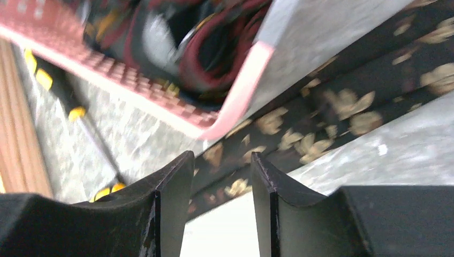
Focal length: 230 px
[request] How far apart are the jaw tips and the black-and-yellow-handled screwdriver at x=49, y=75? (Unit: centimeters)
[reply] ~25.0 centimeters
